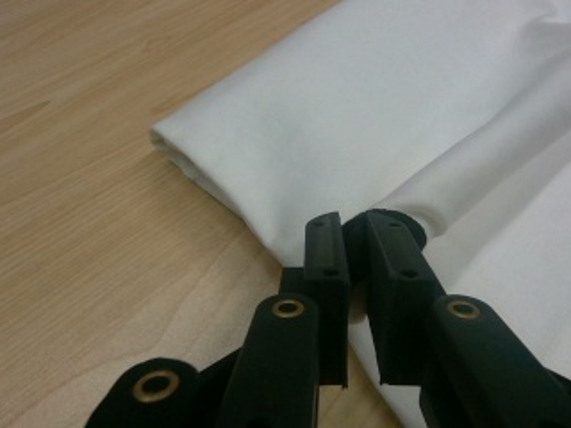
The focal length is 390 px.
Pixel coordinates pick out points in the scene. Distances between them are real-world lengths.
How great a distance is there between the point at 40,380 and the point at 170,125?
11.0 centimetres

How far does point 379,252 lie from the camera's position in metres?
0.083

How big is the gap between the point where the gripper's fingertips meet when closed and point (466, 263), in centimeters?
4.9

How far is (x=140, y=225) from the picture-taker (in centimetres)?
16.9

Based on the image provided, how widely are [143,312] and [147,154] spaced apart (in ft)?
0.272

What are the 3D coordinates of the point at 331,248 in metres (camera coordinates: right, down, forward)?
(0.010, 0.008, 0.087)

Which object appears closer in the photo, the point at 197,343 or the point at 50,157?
the point at 197,343

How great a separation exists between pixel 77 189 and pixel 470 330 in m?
0.179

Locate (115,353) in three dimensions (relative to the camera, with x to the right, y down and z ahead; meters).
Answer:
(-0.059, 0.049, 0.138)

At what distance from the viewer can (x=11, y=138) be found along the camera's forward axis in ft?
0.687

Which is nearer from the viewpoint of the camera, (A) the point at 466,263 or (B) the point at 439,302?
(B) the point at 439,302

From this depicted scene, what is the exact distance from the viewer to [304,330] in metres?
0.063

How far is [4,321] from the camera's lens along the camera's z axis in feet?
0.489

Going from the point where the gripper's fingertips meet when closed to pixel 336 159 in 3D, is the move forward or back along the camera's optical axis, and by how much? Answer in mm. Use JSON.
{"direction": "forward", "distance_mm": 51}

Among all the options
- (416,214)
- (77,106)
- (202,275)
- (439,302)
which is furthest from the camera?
(77,106)

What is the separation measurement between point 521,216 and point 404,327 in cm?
10.4

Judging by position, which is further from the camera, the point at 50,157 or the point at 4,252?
the point at 50,157

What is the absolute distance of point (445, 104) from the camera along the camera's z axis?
176 millimetres

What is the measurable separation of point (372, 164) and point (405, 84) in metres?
0.055

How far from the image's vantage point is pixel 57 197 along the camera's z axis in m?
0.183

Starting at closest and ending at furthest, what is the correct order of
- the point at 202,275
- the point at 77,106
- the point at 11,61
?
the point at 202,275
the point at 77,106
the point at 11,61

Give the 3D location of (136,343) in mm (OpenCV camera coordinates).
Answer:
(-52, 46, 139)

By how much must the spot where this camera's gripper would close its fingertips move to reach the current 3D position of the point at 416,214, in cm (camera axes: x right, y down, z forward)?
(2.5, -0.6, 1.5)

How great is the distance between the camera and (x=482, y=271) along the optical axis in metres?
0.127

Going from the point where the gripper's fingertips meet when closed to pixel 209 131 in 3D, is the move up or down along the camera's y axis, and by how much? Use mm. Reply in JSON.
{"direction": "up", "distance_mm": 44}

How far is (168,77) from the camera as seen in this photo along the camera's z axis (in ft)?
0.752
